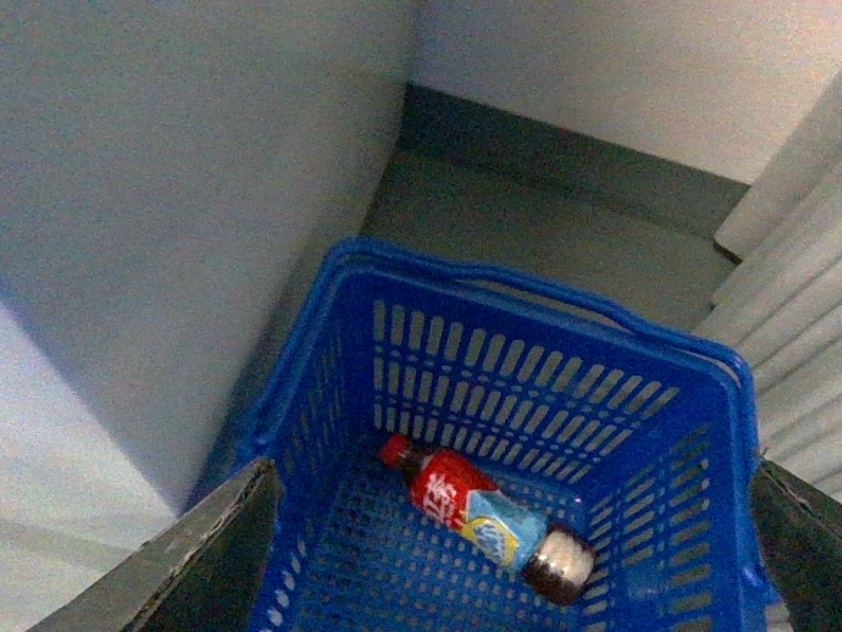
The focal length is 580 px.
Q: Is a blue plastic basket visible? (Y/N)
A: Y
